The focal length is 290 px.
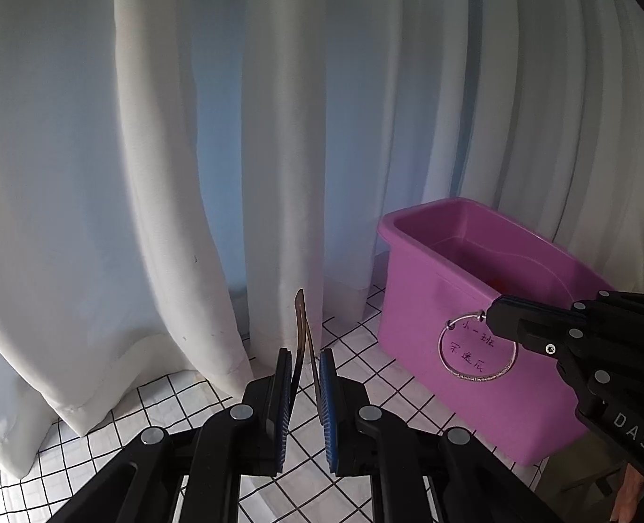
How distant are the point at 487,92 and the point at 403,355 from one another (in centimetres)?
43.4

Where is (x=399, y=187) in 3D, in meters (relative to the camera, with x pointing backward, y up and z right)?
(-0.409, 0.110, 0.115)

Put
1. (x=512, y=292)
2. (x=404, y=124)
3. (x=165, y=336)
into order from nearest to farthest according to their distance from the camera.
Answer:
(x=165, y=336) → (x=404, y=124) → (x=512, y=292)

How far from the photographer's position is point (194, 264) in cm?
18.4

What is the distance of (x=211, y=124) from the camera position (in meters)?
0.22

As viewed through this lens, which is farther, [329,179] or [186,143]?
[329,179]

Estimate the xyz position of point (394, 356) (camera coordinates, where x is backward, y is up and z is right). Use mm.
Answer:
(-368, -127, 100)

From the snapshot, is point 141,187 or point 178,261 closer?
point 141,187

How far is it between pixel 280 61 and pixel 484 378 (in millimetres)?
319

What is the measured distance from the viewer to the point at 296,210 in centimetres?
23.2

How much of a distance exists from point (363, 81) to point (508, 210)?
41.5 cm

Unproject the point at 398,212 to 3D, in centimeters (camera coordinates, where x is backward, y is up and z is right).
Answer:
(-32.3, 5.7, 8.8)

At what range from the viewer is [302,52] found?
166 millimetres

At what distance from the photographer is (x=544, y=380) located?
18.0 cm

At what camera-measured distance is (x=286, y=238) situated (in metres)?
0.24

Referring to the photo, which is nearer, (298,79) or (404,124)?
(298,79)

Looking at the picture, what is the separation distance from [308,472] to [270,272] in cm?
20.6

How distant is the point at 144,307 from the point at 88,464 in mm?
207

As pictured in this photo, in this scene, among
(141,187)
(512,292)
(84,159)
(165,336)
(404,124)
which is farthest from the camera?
(512,292)

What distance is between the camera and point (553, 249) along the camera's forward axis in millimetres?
325

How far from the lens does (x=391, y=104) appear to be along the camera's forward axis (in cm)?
26.2

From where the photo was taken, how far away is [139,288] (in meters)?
0.25

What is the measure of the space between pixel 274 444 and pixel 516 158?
1.953 feet
